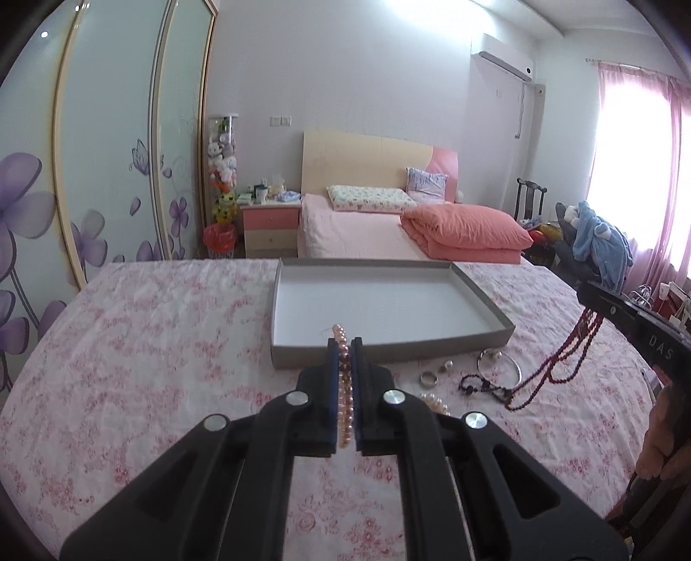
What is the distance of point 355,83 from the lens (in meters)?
1.806

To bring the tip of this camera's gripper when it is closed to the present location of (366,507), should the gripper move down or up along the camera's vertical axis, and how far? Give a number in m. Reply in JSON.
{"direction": "down", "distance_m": 0.143}

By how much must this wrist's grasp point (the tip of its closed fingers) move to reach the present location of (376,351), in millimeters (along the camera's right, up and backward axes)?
(35, -41, -150)

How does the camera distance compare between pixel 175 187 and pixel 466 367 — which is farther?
pixel 175 187

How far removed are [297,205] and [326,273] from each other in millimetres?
1611

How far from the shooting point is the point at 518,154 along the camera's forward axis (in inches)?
94.28

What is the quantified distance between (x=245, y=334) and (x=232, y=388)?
86 mm

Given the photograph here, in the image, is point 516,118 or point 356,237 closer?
point 356,237

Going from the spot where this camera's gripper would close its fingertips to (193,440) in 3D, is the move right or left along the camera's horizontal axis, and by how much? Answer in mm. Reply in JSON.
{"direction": "left", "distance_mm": 39}

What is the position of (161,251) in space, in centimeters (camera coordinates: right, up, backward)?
(-111.6, 18.4, -132.8)

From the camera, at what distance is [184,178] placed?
1.564m

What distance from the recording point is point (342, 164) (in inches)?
82.32

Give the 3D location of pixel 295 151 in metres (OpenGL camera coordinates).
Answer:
(-0.419, 1.100, -2.031)

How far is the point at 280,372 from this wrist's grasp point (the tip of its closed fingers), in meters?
0.170

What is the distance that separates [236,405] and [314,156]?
2.139m

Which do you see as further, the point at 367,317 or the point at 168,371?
the point at 367,317

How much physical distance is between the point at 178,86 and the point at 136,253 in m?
1.143

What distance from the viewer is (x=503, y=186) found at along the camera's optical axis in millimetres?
2578

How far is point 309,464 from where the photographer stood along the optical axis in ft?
0.604

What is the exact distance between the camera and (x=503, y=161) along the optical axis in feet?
7.920

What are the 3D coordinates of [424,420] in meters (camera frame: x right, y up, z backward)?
(0.022, -0.038, -0.064)

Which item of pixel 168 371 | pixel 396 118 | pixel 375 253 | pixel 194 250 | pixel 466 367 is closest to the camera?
pixel 168 371

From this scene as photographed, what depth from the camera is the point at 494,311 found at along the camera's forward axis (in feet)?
1.197

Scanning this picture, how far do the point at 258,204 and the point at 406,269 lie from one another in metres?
1.695

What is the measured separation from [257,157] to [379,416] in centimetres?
232.5

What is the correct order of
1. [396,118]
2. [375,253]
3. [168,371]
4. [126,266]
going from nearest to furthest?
[168,371] < [126,266] < [375,253] < [396,118]

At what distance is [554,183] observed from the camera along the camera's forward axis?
208.8 cm
